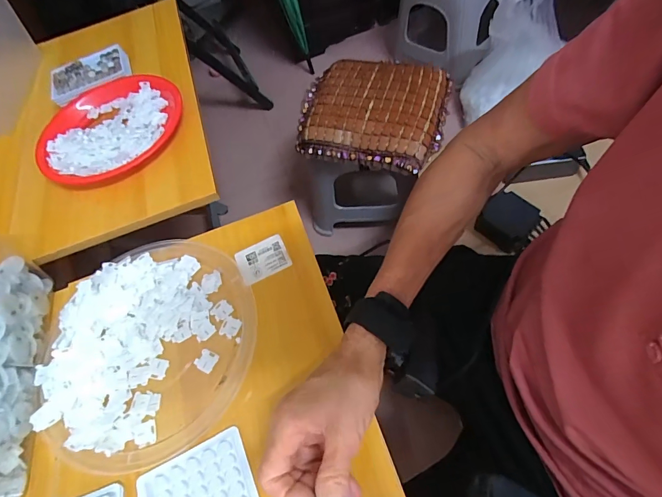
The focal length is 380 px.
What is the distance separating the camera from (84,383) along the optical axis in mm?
374

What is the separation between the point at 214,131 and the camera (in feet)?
3.882

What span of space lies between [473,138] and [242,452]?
347 mm

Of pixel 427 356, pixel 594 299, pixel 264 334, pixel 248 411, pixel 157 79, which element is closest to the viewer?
pixel 594 299

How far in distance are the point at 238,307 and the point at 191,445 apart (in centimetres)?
13.5

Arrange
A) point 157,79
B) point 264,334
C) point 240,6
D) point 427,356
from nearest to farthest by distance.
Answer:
1. point 427,356
2. point 264,334
3. point 157,79
4. point 240,6

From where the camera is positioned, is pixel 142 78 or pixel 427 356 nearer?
pixel 427 356

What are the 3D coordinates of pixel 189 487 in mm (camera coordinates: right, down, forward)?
(-123, 209, 329)

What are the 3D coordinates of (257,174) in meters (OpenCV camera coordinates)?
(-0.226, -0.228, 1.159)

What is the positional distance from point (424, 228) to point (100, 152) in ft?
1.588

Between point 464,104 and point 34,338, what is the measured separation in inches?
41.31

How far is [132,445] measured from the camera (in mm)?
346

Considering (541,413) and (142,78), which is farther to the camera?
(142,78)

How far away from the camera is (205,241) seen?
1.496ft

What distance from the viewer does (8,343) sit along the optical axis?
371 mm

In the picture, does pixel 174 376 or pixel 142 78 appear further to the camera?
pixel 142 78

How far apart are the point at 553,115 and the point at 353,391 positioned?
0.805 ft

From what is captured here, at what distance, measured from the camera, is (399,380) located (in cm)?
30.8

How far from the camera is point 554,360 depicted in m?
0.309

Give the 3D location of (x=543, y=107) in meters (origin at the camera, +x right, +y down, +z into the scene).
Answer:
(0.154, -0.103, 0.274)

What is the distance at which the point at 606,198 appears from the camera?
24.9cm

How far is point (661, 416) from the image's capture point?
232mm

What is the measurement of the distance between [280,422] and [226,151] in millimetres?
1030
